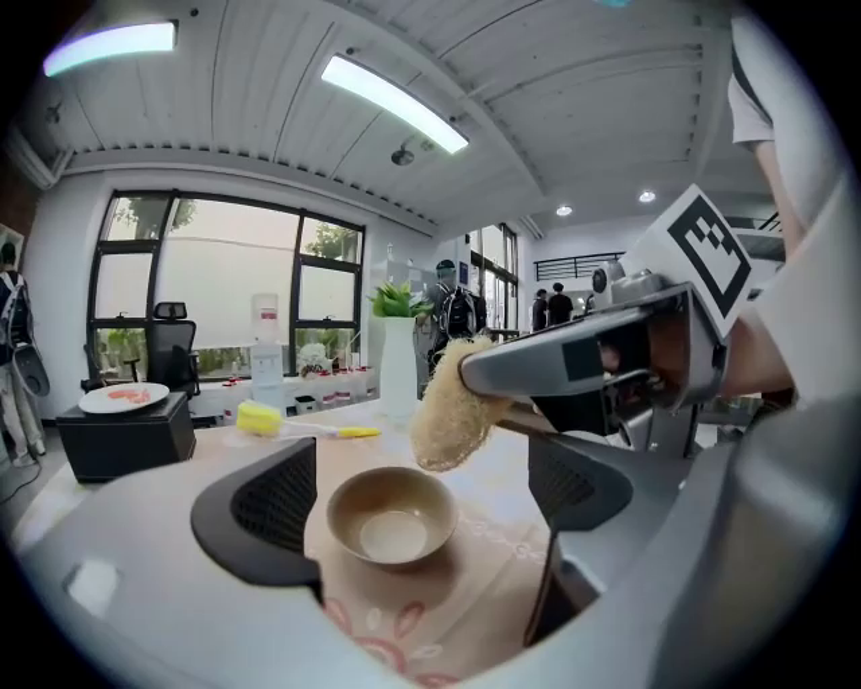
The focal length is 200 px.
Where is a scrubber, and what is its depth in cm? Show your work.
Position in the image: (448, 403)
Edges: (427, 389), (501, 420)
Size in pixels = √((501 − 427)² + (420 − 389)²) = 80 px
Actual size ≈ 5.5 cm
Distance = focal length × actual size ÷ size in pixels = 200 × 5.5 ÷ 80 = 13.8 cm
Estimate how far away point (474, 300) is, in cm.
390.0
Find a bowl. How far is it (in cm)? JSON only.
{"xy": [394, 514], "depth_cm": 18.0}
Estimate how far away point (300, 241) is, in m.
2.30
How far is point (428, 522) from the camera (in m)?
0.17
